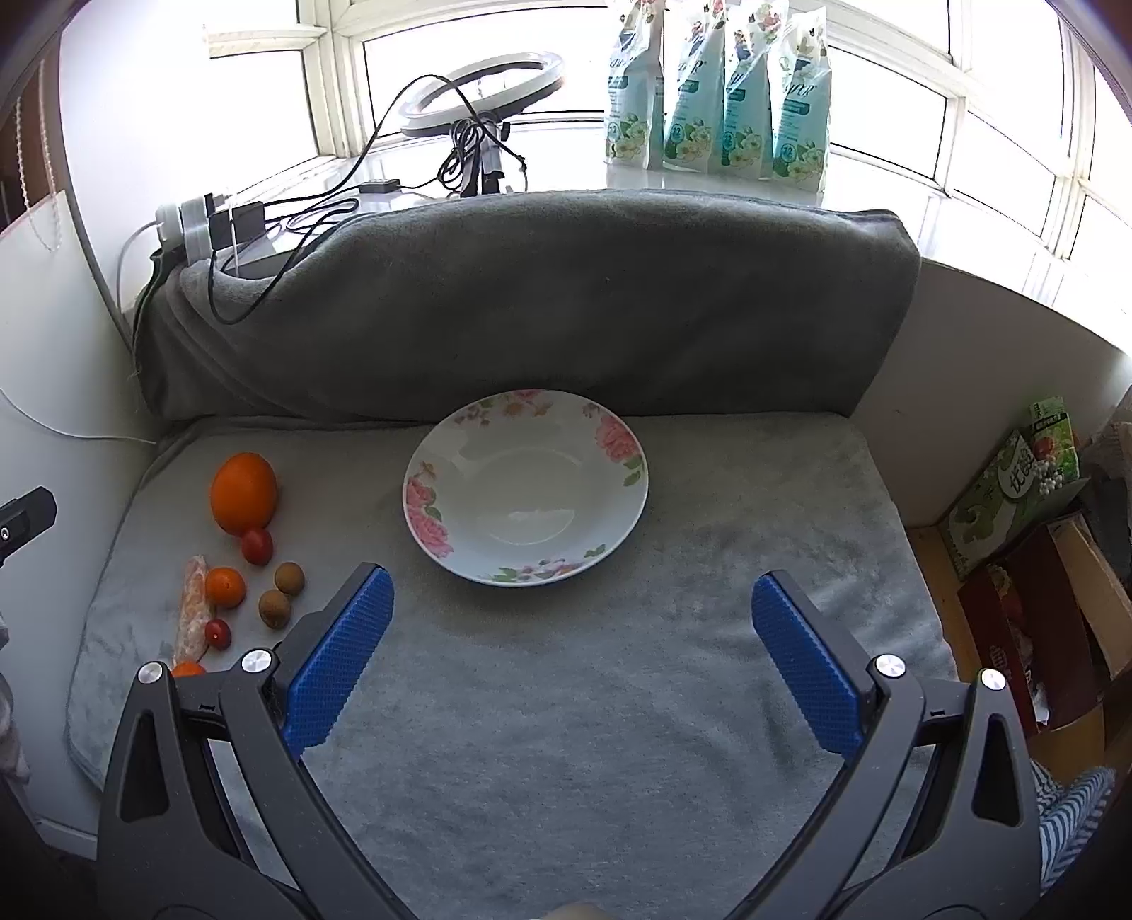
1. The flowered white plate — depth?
About 33.7 centimetres from the camera.
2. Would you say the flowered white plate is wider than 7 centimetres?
Yes
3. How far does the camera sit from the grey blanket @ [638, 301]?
The camera is 30.4 centimetres from the grey blanket @ [638, 301].
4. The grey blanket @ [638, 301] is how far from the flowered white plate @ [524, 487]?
Just about 16.5 centimetres.
